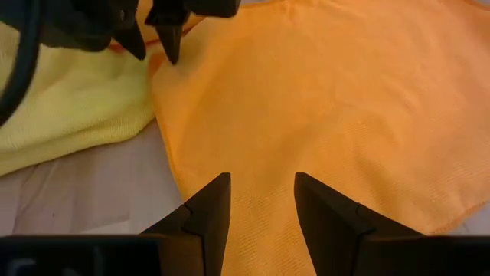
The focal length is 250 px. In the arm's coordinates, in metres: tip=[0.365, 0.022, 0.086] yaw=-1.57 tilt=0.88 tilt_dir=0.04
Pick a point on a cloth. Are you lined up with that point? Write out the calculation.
Cloth: pixel (327, 88)
Spot straight below the gripper: (262, 223)
Offset right in the image ≈ 0.070 m
Offset up in the image ≈ 0.131 m
Image right, in the arm's axes = (cos(yaw), sin(yaw)) = (cos(-1.57), sin(-1.57)) = (0.001, -1.000)
Image up, in the arm's axes = (-sin(yaw), cos(yaw)) = (1.000, 0.001)
Move = offset right × image right + offset up × image up = 0.070 × (0.001, -1.000) + 0.131 × (1.000, 0.001) = (0.131, -0.070) m
Goal = tip + move = (0.365, 0.022) + (0.131, -0.070) = (0.496, -0.048) m
Length of the move = √(0.131² + (-0.070)²) = 0.149 m
Lined up (within 0.02 m)? 0.149 ≥ 0.02, so no
